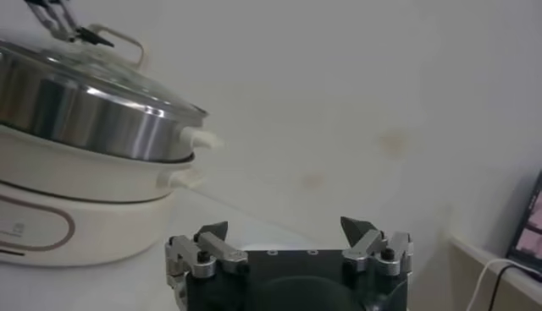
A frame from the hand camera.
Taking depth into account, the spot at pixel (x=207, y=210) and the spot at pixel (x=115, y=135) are 15.0 inches apart.
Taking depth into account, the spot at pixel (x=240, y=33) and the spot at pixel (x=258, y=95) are 6.2 inches apart.
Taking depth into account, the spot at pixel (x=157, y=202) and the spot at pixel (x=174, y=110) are 5.0 inches apart.
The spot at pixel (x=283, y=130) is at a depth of 27.9 inches.
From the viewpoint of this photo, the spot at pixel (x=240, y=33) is 27.1 inches away.
